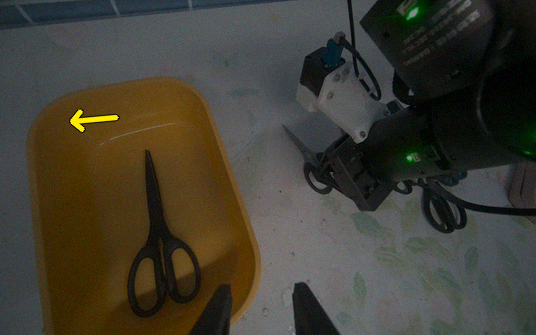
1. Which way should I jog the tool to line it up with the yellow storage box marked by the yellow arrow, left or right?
left
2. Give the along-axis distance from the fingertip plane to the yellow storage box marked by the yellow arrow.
5.4 inches
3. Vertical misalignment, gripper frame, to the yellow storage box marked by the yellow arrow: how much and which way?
1.9 inches up
